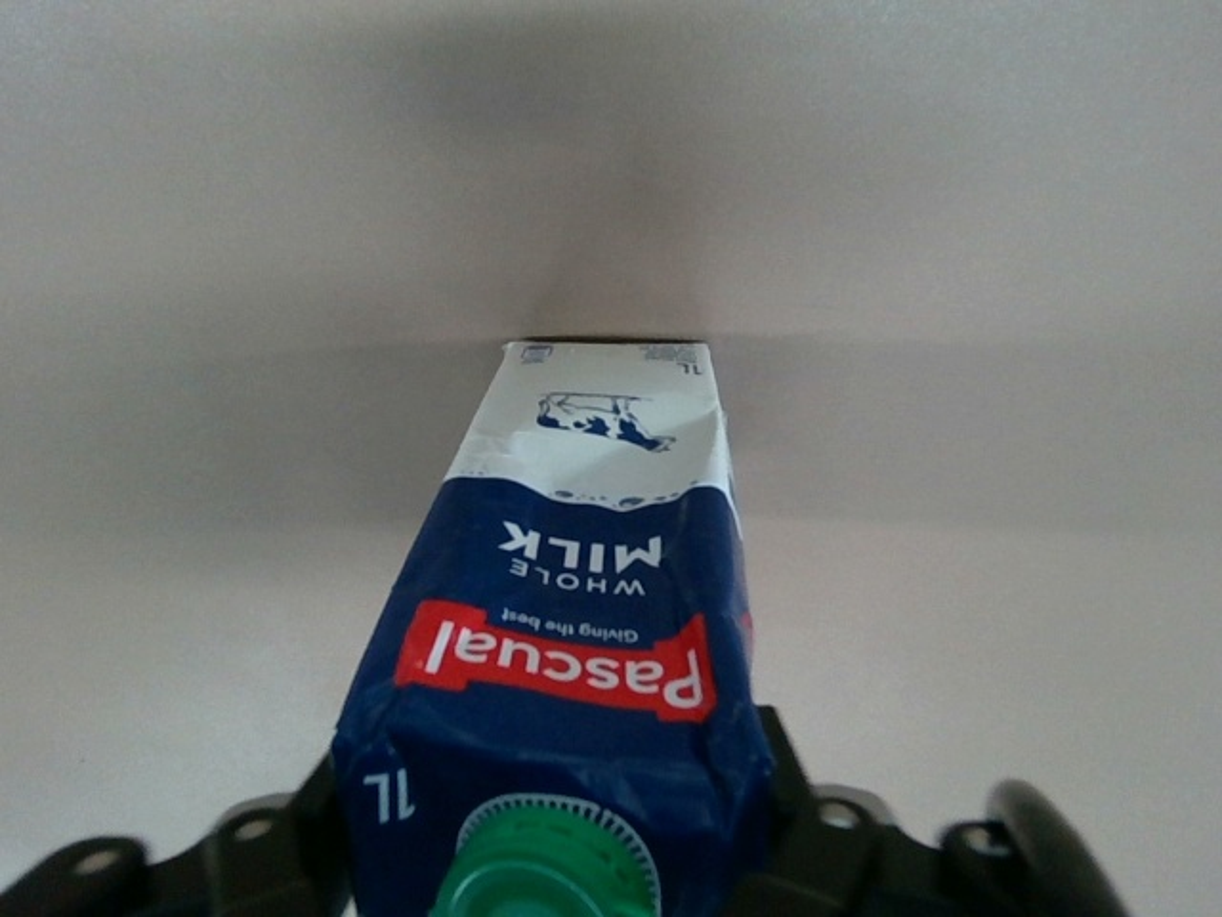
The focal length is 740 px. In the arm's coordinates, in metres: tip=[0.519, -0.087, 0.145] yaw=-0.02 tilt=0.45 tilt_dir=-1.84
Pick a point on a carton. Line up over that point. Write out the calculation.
Carton: pixel (573, 631)
Where the gripper would land: (628, 418)
Gap right in the picture ≈ 0.003 m
Gap up in the picture ≈ 0.035 m, after correcting for the viewing angle (in raw pixels, the point is below the landing spot)
Picture right, in the arm's axes = (cos(yaw), sin(yaw)) = (cos(-0.02), sin(-0.02)) = (1.000, -0.020)
Picture up, in the arm's axes = (-sin(yaw), cos(yaw)) = (0.020, 1.000)
Move = gap right × picture right + gap up × picture up = 0.003 × (1.000, -0.020) + 0.035 × (0.020, 1.000) = (0.004, 0.035) m
New position = tip + move = (0.519, -0.087) + (0.004, 0.035) = (0.523, -0.052) m
Length of the move = √(0.004² + 0.035²) = 0.035 m
Lined up before the move (within 0.02 m)? 0.035 ≥ 0.02, so no
